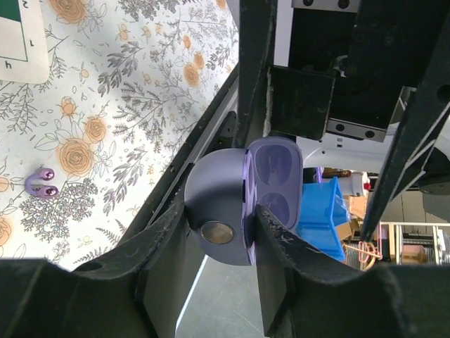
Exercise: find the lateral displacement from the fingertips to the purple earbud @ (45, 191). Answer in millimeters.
left: 169 millimeters
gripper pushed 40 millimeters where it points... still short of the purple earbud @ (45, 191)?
yes
